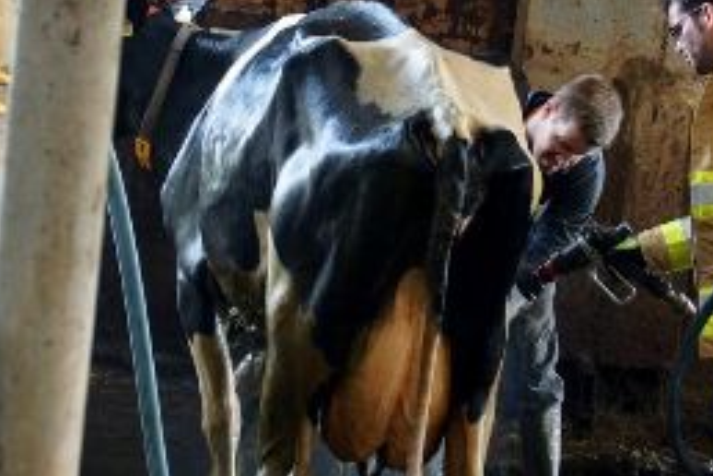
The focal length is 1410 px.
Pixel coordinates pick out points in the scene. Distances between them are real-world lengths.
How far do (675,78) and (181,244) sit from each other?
9.23 ft

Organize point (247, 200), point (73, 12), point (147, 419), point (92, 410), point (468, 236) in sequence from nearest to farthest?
point (73, 12) < point (147, 419) < point (468, 236) < point (247, 200) < point (92, 410)

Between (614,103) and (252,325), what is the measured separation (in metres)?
1.37

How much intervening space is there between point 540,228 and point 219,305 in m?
1.12

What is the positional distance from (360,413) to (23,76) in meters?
2.48

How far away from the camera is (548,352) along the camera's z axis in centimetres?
534

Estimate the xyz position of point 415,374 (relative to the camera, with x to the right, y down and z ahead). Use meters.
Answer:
(0.16, 0.36, 3.75)

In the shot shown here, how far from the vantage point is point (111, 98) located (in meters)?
1.52

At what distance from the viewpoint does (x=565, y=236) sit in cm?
474

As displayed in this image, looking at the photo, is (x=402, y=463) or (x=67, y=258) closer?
(x=67, y=258)

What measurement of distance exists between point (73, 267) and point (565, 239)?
3394mm

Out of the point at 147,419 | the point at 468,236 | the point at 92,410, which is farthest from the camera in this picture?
the point at 92,410

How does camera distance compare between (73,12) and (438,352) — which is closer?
(73,12)

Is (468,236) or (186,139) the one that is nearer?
(468,236)

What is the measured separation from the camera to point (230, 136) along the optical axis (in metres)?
4.54

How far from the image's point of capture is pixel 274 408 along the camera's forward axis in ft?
12.7

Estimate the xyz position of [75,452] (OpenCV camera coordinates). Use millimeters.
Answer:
(-311, 237, 1581)

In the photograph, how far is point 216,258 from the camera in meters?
4.58

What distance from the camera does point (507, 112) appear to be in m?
3.83

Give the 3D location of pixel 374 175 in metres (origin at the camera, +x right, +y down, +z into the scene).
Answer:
(0.05, -0.16, 3.65)

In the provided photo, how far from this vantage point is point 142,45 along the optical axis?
552cm

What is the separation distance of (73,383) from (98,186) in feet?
0.71

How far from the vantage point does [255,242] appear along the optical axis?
4.40 m
